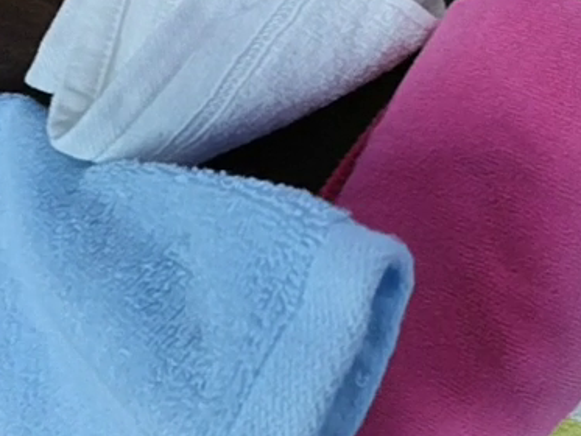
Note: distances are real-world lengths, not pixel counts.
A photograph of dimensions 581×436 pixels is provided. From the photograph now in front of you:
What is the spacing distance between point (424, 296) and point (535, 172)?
4.2cm

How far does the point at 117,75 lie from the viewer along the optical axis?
0.157m

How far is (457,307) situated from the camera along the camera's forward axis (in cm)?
12.6

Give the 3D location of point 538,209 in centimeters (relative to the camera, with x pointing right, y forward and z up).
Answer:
(6.1, 12.0, 0.3)

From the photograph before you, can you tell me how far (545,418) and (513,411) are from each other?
0.041 feet

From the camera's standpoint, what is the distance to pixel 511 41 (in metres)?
0.127

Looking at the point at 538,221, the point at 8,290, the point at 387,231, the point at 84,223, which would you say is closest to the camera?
the point at 538,221

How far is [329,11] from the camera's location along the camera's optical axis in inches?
6.36

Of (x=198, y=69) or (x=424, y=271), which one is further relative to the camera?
(x=198, y=69)

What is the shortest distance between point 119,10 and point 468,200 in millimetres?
126

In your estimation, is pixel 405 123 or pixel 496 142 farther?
pixel 405 123

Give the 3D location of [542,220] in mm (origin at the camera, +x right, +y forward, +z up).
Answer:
(62, 119, 0)

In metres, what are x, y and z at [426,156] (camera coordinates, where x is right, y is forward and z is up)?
(0.036, 0.137, 0.017)

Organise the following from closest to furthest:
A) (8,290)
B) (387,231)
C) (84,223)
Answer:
(387,231), (84,223), (8,290)

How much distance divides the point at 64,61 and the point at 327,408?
0.147m

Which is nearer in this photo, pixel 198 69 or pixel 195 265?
pixel 195 265

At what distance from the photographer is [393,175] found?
144 millimetres

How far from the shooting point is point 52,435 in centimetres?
20.0

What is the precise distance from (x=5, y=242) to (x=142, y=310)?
101 mm

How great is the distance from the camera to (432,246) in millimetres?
132

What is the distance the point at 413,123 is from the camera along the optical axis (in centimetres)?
14.4

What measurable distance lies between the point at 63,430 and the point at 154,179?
0.413 feet

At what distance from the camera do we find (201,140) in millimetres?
169
